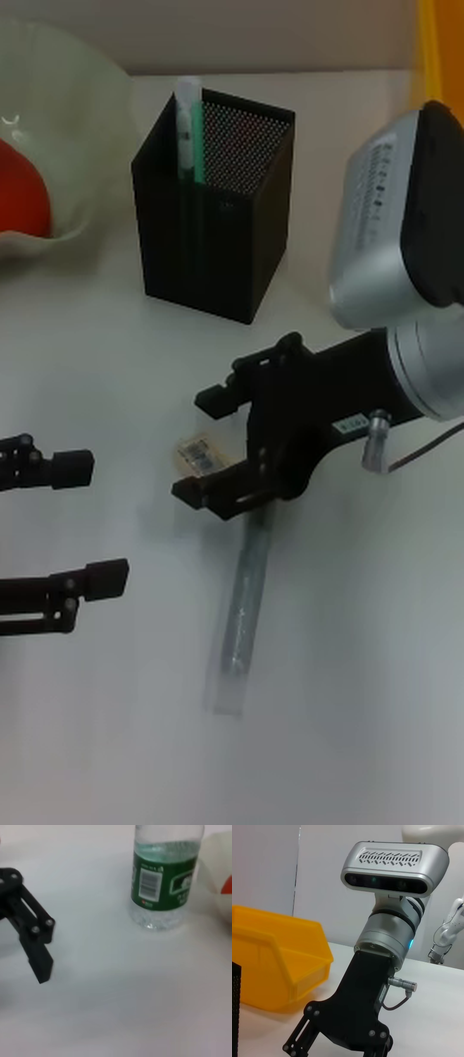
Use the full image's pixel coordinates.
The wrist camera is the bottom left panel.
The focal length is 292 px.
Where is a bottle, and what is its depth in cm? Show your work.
Location: (164, 878)
Endpoints: (132, 874), (192, 879)
Apparent span = √((192 − 132)² + (879 − 874)²) = 60 px
Real span ≈ 5.6 cm
Depth = focal length × real span / apparent span = 292 × 5.6 / 60 = 27.3 cm
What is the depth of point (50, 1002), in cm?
25.5
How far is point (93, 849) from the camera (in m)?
0.471
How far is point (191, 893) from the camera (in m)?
0.365
